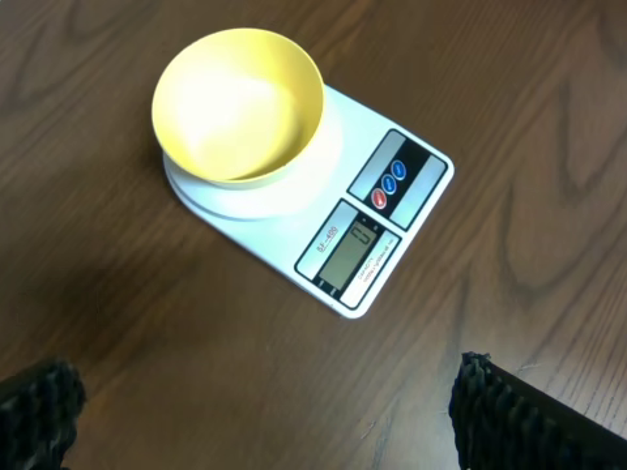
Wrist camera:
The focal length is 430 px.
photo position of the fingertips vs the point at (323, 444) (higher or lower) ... Higher
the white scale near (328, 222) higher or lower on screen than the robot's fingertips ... Higher
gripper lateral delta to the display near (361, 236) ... Right 0.069 meters
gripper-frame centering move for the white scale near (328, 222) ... Right 0.045 meters, down 0.061 meters
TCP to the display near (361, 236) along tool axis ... 0.216 meters
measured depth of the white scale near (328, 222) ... 0.322 meters
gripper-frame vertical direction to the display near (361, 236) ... Down
